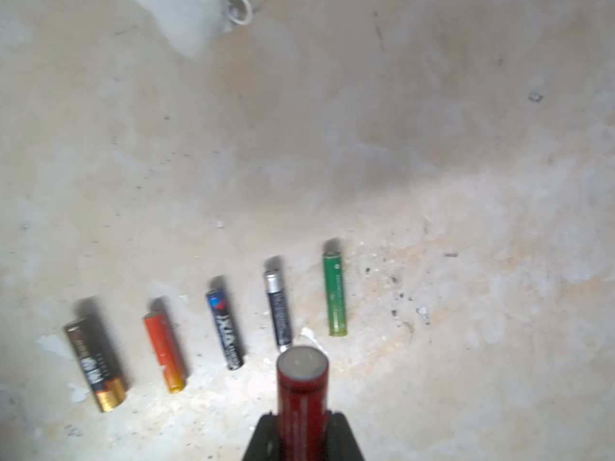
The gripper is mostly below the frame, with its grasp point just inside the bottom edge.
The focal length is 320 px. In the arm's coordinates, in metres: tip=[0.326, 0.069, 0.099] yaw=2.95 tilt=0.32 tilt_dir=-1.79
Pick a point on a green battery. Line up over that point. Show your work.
Green battery: pixel (331, 257)
Going straight down, the gripper lands at: (303, 436)
Error right in the picture ~ 0.018 m
Error up in the picture ~ 0.036 m
Picture right, in the arm's axes = (cos(yaw), sin(yaw)) = (cos(2.95), sin(2.95)) = (-0.982, 0.190)
Picture up, in the arm's axes = (-sin(yaw), cos(yaw)) = (-0.190, -0.982)
Move = error right * picture right + error up * picture up = 0.018 * (-0.982, 0.190) + 0.036 * (-0.190, -0.982) = (-0.025, -0.032) m
Goal = tip + move = (0.326, 0.069) + (-0.025, -0.032) = (0.301, 0.037) m
Length of the move = sqrt((-0.025)**2 + (-0.032)**2) = 0.041 m
Already lined up (within 0.02 m)? 0.041 >= 0.02, so no
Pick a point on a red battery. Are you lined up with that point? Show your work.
Red battery: pixel (302, 365)
Going straight down, the gripper lands at: (303, 436)
Error right in the picture ~ -0.001 m
Error up in the picture ~ 0.028 m
Picture right, in the arm's axes = (cos(yaw), sin(yaw)) = (cos(2.95), sin(2.95)) = (-0.982, 0.190)
Picture up, in the arm's axes = (-sin(yaw), cos(yaw)) = (-0.190, -0.982)
Move = error right * picture right + error up * picture up = -0.001 * (-0.982, 0.190) + 0.028 * (-0.190, -0.982) = (-0.004, -0.028) m
Goal = tip + move = (0.326, 0.069) + (-0.004, -0.028) = (0.322, 0.041) m
Length of the move = sqrt((-0.004)**2 + (-0.028)**2) = 0.028 m
Lined up (within 0.02 m)? 0.028 >= 0.02, so no
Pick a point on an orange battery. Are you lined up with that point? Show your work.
Orange battery: pixel (155, 321)
Going straight down, the gripper lands at: (303, 436)
Error right in the picture ~ -0.073 m
Error up in the picture ~ 0.004 m
Picture right, in the arm's axes = (cos(yaw), sin(yaw)) = (cos(2.95), sin(2.95)) = (-0.982, 0.190)
Picture up, in the arm's axes = (-sin(yaw), cos(yaw)) = (-0.190, -0.982)
Move = error right * picture right + error up * picture up = -0.073 * (-0.982, 0.190) + 0.004 * (-0.190, -0.982) = (0.071, -0.018) m
Goal = tip + move = (0.326, 0.069) + (0.071, -0.018) = (0.397, 0.051) m
Length of the move = sqrt(0.071**2 + (-0.018)**2) = 0.073 m
Lined up (within 0.02 m)? 0.073 >= 0.02, so no
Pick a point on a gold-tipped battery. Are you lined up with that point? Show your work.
Gold-tipped battery: pixel (85, 331)
Going straight down, the gripper lands at: (303, 436)
Error right in the picture ~ -0.109 m
Error up in the picture ~ 0.000 m
Picture right, in the arm's axes = (cos(yaw), sin(yaw)) = (cos(2.95), sin(2.95)) = (-0.982, 0.190)
Picture up, in the arm's axes = (-sin(yaw), cos(yaw)) = (-0.190, -0.982)
Move = error right * picture right + error up * picture up = -0.109 * (-0.982, 0.190) + 0.000 * (-0.190, -0.982) = (0.107, -0.021) m
Goal = tip + move = (0.326, 0.069) + (0.107, -0.021) = (0.433, 0.048) m
Length of the move = sqrt(0.107**2 + (-0.021)**2) = 0.109 m
Lined up (within 0.02 m)? 0.109 >= 0.02, so no
